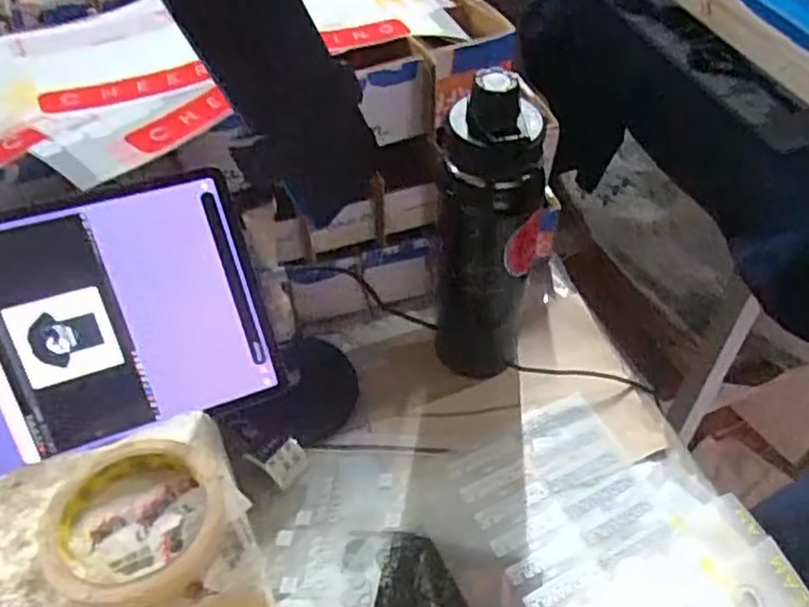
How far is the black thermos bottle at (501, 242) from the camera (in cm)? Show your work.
Endpoints: (498, 67), (490, 377)
Real size ≈ 24.3 cm
Size in pixels = √((498 - 490)² + (377 - 67)²) = 310 px
Focal length ≈ 690 px
Distance from the camera = focal length × real size / size in pixels = 690 × 24.3 / 310 = 54.1 cm
